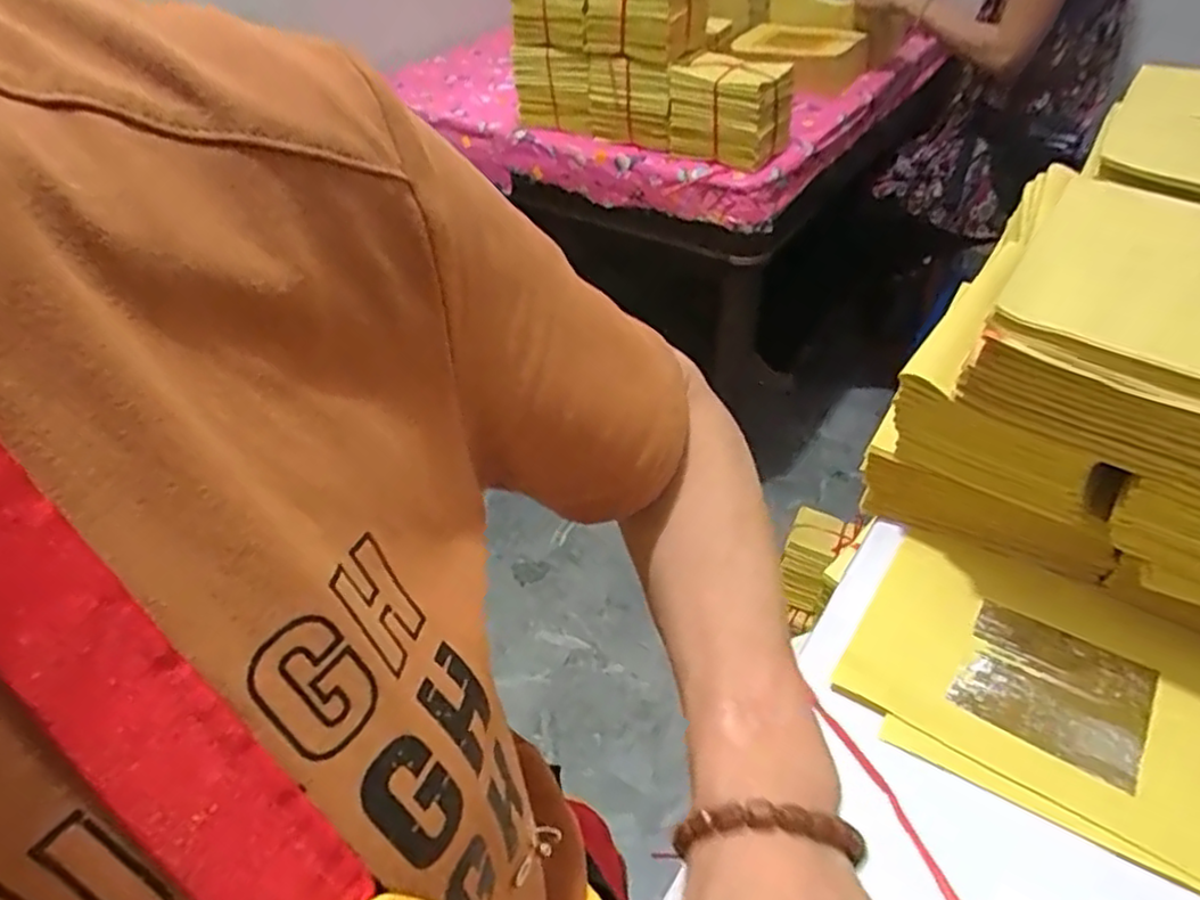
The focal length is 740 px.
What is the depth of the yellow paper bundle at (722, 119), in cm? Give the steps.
Opposite edges: (669, 110), (791, 110)
Actual size ~ 19.6 cm
Size in pixels = 791 - 669 = 122 px
Depth = focal length * actual size / size in pixels = 740 * 19.6 / 122 = 118.9 cm
